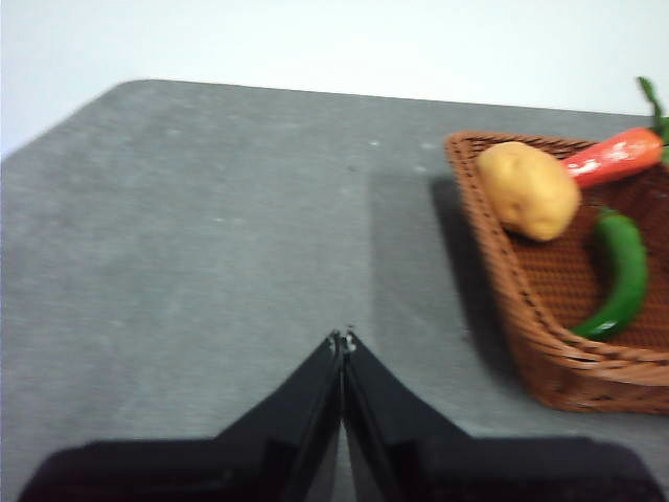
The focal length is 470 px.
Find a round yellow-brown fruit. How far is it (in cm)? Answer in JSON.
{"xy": [532, 188], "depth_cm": 35.7}
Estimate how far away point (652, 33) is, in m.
0.68
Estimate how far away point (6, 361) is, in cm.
26.2
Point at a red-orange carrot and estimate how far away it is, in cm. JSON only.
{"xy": [616, 156], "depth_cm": 40.8}
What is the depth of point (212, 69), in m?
0.70
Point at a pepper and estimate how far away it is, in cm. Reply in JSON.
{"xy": [624, 274], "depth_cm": 31.7}
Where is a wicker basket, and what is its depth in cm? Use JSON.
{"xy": [502, 303], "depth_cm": 25.2}
